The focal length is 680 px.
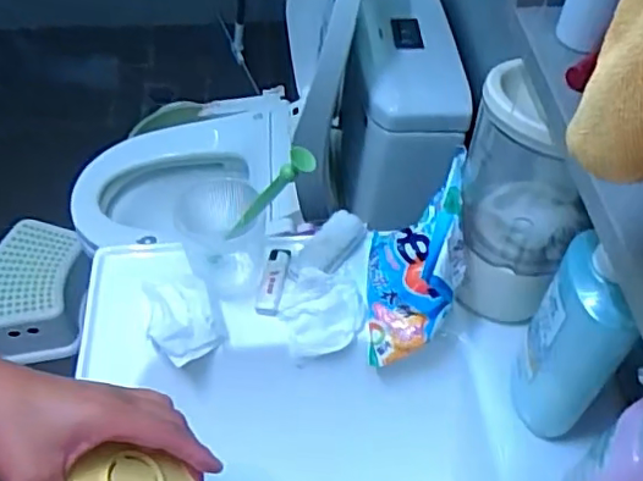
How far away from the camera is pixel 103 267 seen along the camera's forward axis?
71.5 centimetres

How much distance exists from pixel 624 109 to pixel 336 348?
0.47 meters

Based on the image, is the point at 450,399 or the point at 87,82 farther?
the point at 87,82

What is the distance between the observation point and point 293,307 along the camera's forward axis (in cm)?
67.1

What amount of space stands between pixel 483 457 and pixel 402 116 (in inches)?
20.02

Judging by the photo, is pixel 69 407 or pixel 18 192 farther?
pixel 18 192

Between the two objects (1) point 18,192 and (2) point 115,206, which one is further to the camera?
(1) point 18,192

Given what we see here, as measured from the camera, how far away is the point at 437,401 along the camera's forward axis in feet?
2.19

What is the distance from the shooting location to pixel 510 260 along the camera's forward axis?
61.1 cm

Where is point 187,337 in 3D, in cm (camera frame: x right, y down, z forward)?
(-12.5, 9.1, 63.7)

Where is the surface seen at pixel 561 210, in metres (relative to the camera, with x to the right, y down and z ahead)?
(0.203, -0.025, 0.577)

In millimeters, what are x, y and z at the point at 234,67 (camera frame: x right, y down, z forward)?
(-291, -576, 2276)

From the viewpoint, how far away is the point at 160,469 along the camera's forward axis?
1.482 feet

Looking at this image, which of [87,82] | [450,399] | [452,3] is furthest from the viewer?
[87,82]

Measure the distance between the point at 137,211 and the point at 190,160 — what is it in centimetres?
14.6

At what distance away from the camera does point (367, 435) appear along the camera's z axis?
2.207 ft

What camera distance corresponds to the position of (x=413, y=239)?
2.170ft

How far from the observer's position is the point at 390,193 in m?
1.05

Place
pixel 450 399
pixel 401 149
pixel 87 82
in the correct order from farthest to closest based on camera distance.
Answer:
pixel 87 82
pixel 401 149
pixel 450 399

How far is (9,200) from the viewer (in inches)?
76.28

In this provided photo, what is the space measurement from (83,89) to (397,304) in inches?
69.32

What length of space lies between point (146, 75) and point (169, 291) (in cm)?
168.2

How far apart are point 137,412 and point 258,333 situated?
253 millimetres
